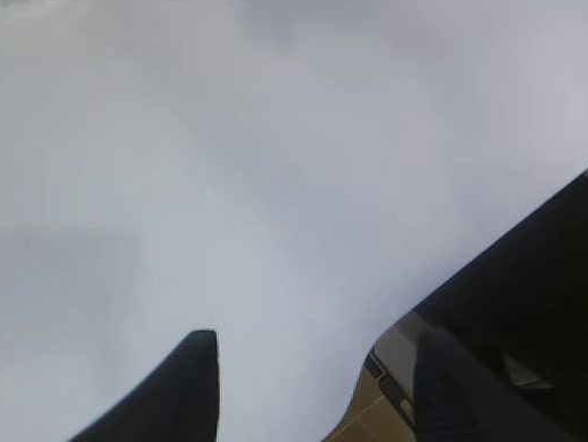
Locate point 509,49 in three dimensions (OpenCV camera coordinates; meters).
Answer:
(0.109, -0.087, 0.286)

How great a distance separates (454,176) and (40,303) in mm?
220

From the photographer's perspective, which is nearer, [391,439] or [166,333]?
[166,333]

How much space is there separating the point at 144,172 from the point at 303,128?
82 millimetres

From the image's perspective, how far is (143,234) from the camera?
11.29 inches

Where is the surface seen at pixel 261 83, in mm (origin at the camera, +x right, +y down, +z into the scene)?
(-16, -68, 280)

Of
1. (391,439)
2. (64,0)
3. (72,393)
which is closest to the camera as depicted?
(64,0)

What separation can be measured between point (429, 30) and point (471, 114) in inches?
1.86

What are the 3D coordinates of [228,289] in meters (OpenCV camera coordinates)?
(-0.034, 0.036, 0.293)

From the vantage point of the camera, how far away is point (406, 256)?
296mm

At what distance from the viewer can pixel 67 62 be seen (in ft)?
0.899

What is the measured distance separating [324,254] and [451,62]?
0.382ft

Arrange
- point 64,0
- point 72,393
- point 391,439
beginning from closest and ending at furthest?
1. point 64,0
2. point 72,393
3. point 391,439

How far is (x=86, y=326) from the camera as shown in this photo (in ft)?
0.955

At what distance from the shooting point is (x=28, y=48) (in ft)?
0.893

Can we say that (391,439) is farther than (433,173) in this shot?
Yes

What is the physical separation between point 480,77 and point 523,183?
59 millimetres

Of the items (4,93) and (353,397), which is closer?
(4,93)

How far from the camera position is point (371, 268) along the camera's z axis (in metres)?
0.296

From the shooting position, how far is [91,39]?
273 mm

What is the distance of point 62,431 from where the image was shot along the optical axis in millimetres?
298

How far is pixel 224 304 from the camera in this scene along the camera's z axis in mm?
294
